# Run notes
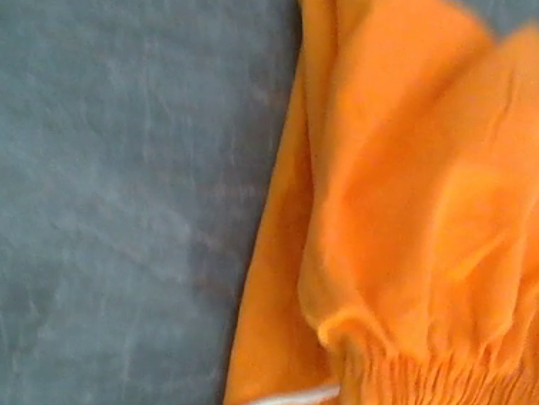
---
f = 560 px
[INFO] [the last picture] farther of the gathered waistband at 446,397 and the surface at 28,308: gathered waistband at 446,397
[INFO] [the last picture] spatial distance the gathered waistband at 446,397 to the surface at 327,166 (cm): 12.2
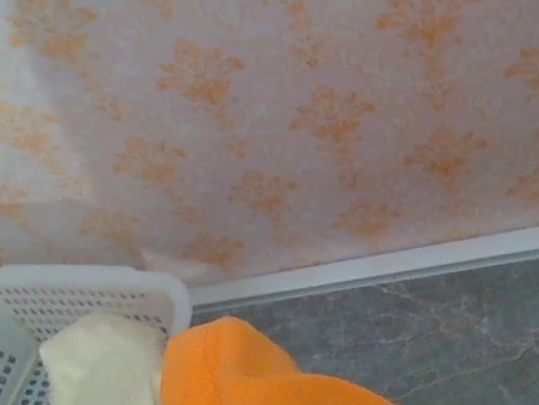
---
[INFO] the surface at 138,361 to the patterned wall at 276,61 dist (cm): 20.2
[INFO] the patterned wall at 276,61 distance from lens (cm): 35.3
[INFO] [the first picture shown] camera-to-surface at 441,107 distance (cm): 26.2
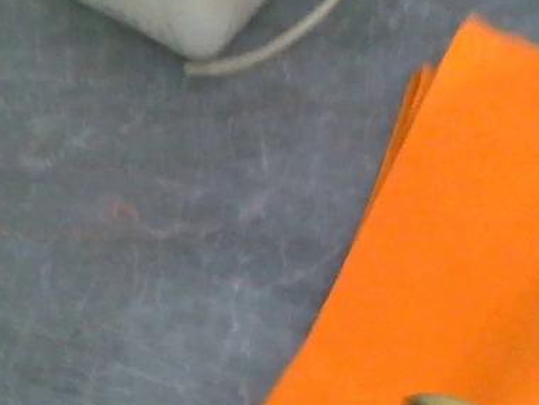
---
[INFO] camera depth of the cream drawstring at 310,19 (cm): 35.8
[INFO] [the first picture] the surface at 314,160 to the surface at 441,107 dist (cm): 6.3
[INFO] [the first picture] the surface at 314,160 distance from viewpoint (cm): 26.4
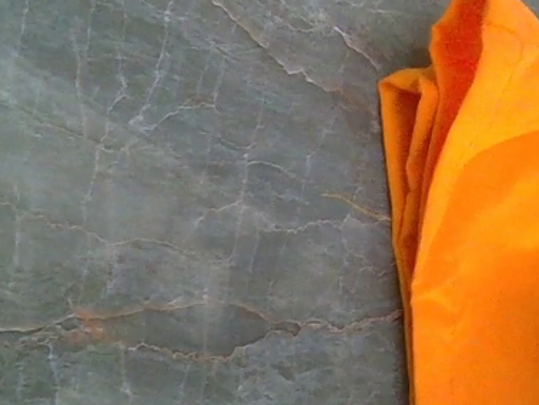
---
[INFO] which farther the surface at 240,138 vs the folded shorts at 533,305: folded shorts at 533,305
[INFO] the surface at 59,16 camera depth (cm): 14.2
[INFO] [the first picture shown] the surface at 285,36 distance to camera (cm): 29.5
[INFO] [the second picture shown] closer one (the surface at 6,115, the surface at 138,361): surface at 138,361
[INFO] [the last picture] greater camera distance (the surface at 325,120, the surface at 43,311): surface at 325,120
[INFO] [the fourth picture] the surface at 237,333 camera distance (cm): 17.1
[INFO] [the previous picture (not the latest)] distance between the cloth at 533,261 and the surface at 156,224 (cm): 19.7
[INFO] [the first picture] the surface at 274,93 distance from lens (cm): 28.9
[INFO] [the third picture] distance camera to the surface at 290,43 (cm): 36.8
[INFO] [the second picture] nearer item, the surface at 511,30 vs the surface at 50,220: surface at 511,30
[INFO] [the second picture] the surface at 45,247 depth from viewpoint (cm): 51.3
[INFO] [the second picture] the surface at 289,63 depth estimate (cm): 35.4
